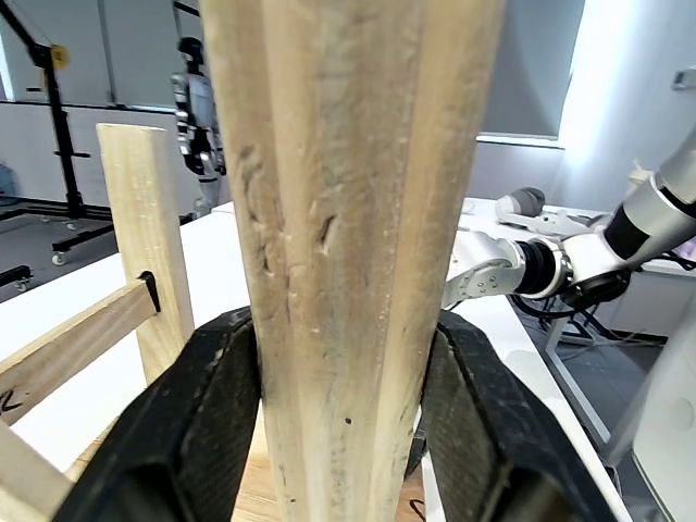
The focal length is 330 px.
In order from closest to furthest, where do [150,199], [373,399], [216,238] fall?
[373,399] < [150,199] < [216,238]

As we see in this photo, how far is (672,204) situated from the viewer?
0.926 feet

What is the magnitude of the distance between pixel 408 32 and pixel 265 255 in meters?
0.041

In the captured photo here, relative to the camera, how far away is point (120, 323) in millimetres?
202

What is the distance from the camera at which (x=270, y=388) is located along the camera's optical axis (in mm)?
80

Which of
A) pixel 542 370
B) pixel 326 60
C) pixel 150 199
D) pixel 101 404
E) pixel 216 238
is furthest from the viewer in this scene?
pixel 216 238

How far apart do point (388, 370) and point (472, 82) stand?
0.057m

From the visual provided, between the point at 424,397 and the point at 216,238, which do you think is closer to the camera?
the point at 424,397

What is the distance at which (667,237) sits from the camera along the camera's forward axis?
29.4cm

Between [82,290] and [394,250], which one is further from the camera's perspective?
[82,290]

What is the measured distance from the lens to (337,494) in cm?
9.3

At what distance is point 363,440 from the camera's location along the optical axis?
0.083 meters

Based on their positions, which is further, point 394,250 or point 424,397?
point 424,397

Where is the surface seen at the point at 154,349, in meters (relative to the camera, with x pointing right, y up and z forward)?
(-0.140, -0.047, 0.241)

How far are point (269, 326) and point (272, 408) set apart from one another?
0.086ft

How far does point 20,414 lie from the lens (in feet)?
0.472

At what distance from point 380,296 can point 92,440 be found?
31.3 cm

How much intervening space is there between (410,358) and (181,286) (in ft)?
0.685

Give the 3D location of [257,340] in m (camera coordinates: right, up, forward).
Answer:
(-0.021, -0.013, 0.075)

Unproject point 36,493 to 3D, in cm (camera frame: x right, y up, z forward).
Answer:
(-13.5, -9.0, 13.9)

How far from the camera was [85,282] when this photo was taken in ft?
1.563

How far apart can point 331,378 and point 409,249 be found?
0.110 ft

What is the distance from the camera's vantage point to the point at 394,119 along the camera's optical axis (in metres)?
0.052
